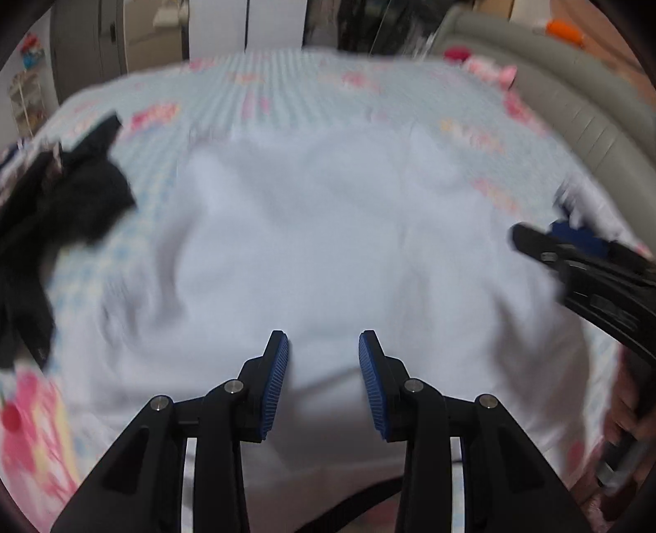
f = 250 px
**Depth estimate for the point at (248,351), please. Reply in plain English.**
Roughly 0.131 m.

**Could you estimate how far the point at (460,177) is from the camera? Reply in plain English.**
0.332 m, roughly.

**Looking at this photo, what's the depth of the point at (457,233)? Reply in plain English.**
About 0.247 m from the camera.

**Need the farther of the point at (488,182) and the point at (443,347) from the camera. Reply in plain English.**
The point at (488,182) is deeper.

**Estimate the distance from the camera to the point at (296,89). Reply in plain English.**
Maybe 0.495 m.

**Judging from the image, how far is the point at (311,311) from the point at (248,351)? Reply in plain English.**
~0.045 m

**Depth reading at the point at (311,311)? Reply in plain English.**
0.153 m.

